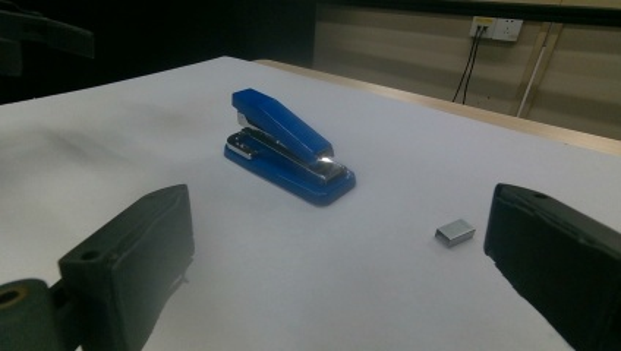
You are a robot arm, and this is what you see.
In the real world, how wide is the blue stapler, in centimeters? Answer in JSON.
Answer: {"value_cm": 5.6}
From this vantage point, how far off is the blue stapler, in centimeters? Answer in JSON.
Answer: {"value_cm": 28.2}
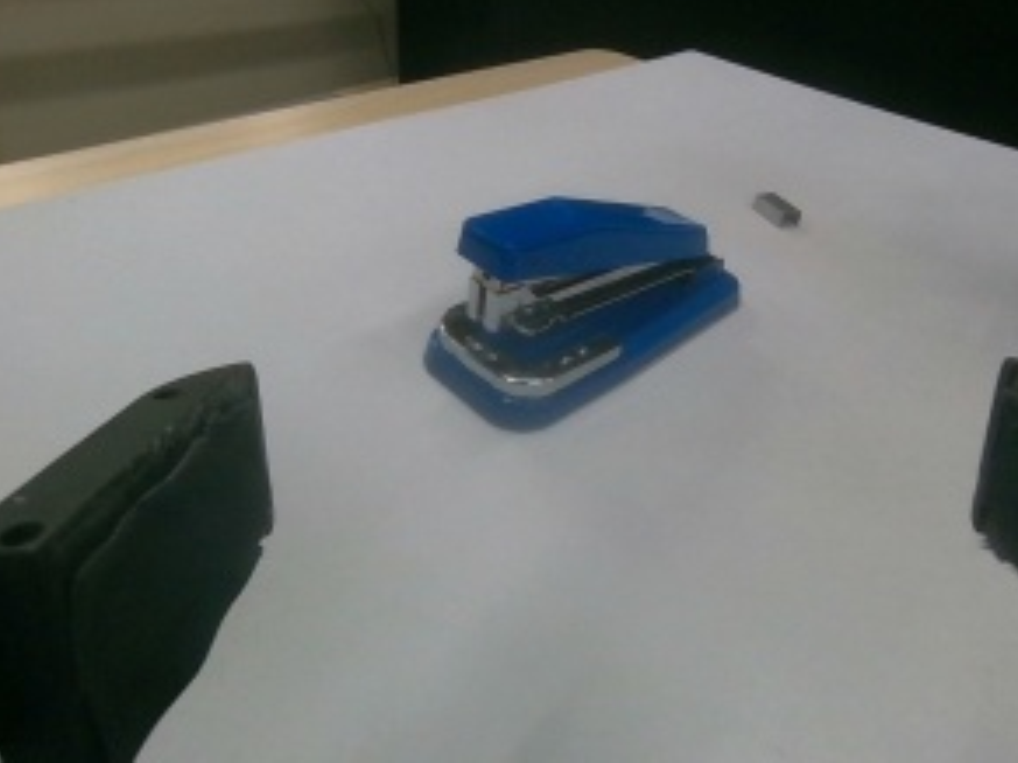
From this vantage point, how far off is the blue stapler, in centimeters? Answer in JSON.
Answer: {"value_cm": 27.7}
